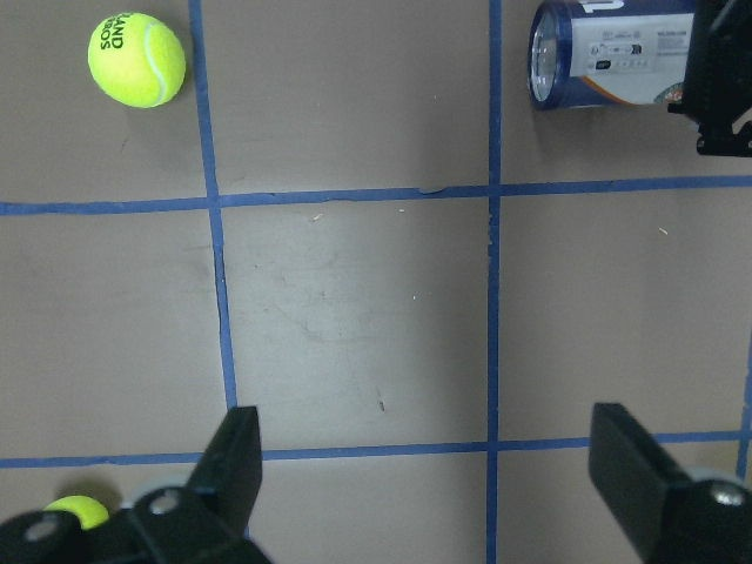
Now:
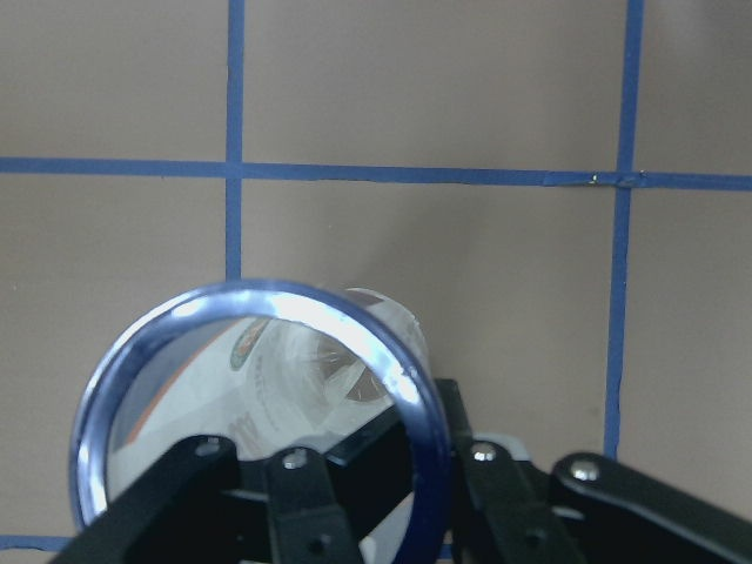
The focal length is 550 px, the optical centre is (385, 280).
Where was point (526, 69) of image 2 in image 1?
out of view
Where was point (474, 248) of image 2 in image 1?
out of view
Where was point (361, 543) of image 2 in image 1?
on the gripper
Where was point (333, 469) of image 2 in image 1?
on the gripper
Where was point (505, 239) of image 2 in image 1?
out of view
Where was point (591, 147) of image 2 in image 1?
out of view
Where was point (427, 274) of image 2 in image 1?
out of view
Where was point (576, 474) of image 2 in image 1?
on the gripper
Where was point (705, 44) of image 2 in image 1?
out of view
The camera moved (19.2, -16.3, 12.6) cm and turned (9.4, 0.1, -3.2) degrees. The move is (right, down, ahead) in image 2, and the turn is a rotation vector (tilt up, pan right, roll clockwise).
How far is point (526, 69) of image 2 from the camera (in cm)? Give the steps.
Same point in image 1: out of view, so can't triangulate
Estimated depth ~ 33.9 cm
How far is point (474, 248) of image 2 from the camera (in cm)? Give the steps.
Same point in image 1: out of view, so can't triangulate
Estimated depth ~ 34.3 cm
